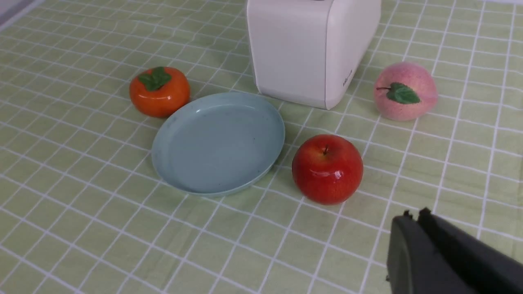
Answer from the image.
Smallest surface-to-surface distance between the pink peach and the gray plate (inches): 4.9
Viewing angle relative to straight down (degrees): 42
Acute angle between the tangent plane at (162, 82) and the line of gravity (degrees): 76
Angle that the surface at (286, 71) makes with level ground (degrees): 89
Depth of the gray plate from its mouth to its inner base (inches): 0.6
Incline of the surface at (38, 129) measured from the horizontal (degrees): 0
